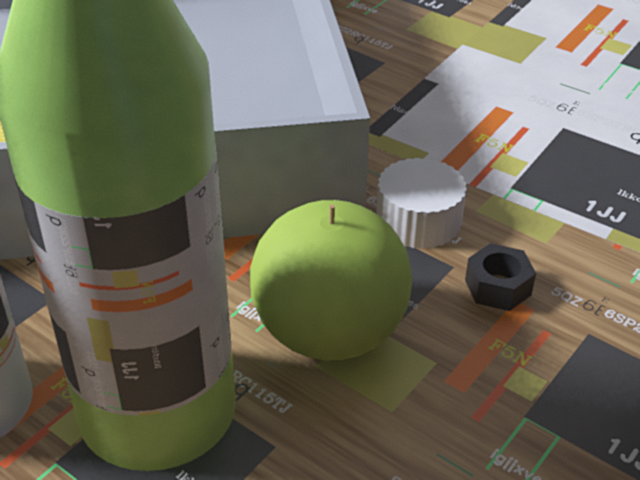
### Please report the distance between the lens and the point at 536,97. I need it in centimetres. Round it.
67 cm

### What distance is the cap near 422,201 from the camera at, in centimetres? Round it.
54 cm

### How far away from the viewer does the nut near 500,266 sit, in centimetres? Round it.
53 cm

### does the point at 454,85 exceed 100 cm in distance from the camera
no

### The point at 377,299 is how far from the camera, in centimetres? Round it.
45 cm

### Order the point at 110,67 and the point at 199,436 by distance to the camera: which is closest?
the point at 110,67

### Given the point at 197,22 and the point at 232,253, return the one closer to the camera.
the point at 232,253

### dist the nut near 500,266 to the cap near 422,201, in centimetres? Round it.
6 cm

